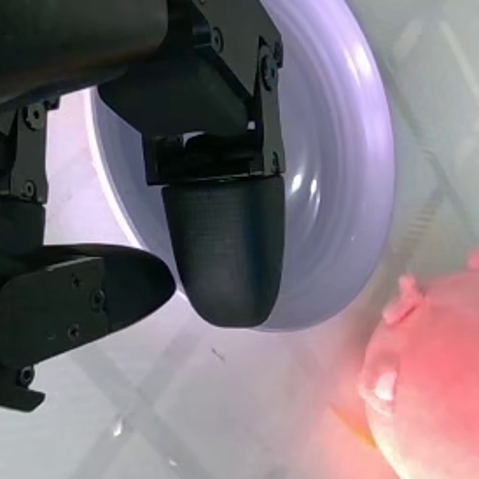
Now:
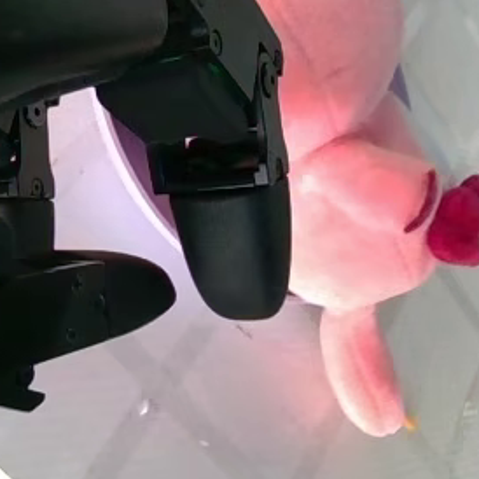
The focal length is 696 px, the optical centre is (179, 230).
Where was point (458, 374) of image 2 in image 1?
hidden
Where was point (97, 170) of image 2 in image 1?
[84, 195]
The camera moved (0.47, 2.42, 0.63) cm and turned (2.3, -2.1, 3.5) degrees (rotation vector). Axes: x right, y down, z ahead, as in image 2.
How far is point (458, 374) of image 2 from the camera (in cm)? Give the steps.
Match in image 1: hidden, so can't triangulate
Depth ~ 41.4 cm
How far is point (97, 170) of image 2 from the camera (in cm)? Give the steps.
Match in image 1: (84, 195)
Lens distortion: small
With the camera's turn undone = (84, 195) rotated by (-2.3, 2.1, -3.5) degrees = (109, 228)
Shift in y = 228 - 170 = 58 px
Pixels from centre = 228 - 230 = -2 px
Depth = (focal length * move down - pixels from centre * move ahead) / shift = (696 * 2.42 - (-2) * 0.63) / 58 = (1684.32 - (-1.26)) / 58 = 1685.58 / 58 = 29.1 cm
